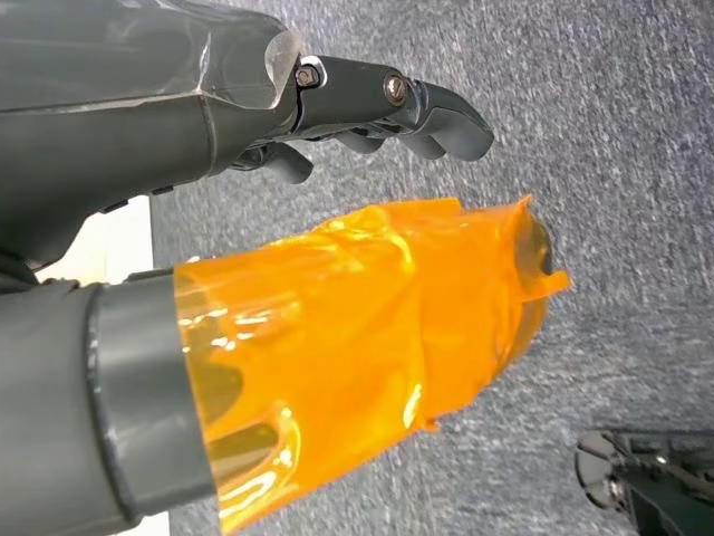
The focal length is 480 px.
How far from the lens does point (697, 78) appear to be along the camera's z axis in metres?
0.526

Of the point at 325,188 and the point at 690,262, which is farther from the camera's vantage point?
the point at 325,188

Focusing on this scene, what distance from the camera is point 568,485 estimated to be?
596 mm

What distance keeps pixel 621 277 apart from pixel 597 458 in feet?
0.712

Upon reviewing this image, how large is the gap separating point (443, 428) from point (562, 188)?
383 millimetres

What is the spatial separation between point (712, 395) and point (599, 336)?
0.126 metres

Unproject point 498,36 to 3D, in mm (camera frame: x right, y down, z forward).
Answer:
(200, -327, 676)

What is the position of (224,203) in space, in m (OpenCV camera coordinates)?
(-0.292, -0.141, 1.069)

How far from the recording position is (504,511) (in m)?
0.648

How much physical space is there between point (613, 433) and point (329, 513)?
51.5 cm

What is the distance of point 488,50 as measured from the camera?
685 mm

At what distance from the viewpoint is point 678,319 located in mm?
529

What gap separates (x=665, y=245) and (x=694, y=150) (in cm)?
10.8

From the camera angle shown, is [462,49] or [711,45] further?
[462,49]

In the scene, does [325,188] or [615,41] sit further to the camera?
[325,188]

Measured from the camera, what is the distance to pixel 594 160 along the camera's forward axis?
591 mm

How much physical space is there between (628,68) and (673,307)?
0.945ft

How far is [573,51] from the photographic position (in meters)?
0.611

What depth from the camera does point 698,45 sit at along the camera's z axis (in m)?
0.526

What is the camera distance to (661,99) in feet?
1.796

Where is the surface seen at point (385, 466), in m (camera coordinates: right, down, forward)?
(0.047, 0.325, 0.782)
